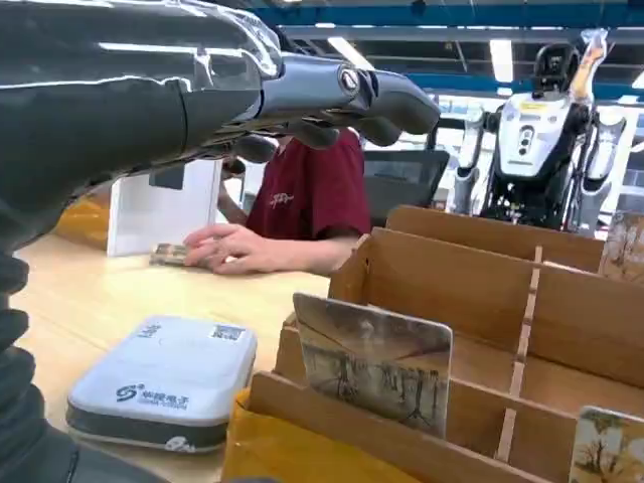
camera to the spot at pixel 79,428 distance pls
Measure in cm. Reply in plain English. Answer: Maybe 20.5cm.
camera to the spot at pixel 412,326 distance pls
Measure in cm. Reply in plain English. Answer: Maybe 12.8cm.
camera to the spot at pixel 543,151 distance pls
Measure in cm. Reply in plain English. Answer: Maybe 170.3cm.
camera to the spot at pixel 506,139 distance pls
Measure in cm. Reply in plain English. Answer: Maybe 180.6cm.
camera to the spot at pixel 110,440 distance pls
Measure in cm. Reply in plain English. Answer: Maybe 20.4cm.
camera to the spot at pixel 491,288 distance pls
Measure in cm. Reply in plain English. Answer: Maybe 23.0cm.
